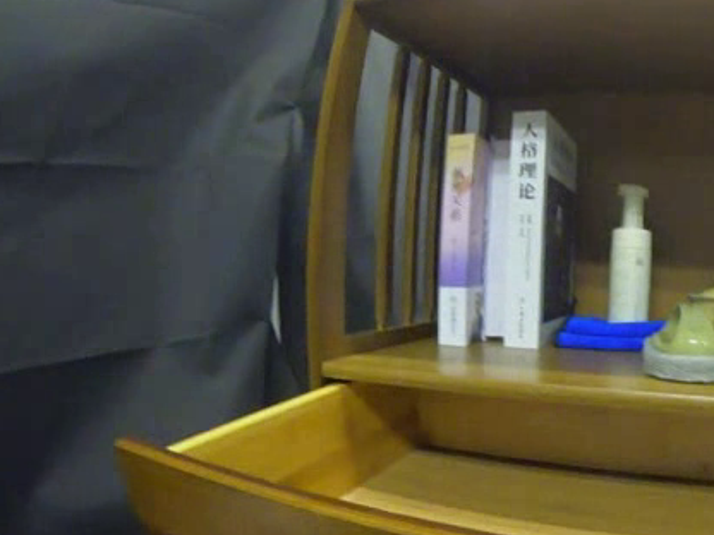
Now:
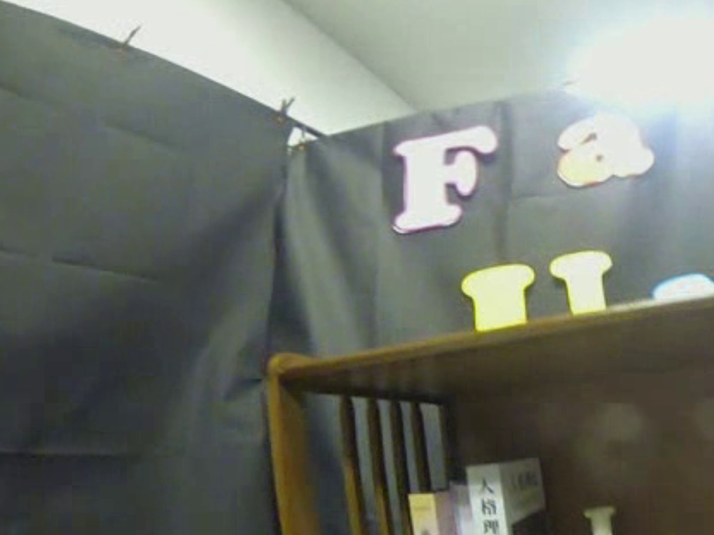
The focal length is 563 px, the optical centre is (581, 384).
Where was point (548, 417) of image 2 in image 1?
[592, 110]
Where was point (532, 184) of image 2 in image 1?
out of view
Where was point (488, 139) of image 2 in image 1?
out of view
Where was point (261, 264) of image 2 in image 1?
[312, 15]
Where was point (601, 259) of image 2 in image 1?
hidden
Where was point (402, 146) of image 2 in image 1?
out of view
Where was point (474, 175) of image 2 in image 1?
out of view
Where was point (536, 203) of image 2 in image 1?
out of view
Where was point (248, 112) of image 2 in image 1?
out of view
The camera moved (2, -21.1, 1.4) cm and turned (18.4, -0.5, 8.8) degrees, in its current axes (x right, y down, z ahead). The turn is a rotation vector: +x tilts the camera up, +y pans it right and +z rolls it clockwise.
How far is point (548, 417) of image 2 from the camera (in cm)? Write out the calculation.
Match in image 1: (592, 110)
Lens distortion: too large to triangulate
Depth ≈ 73.9 cm
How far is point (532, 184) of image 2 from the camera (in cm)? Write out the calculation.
Match in image 1: out of view, so can't triangulate
Depth ≈ 134.6 cm
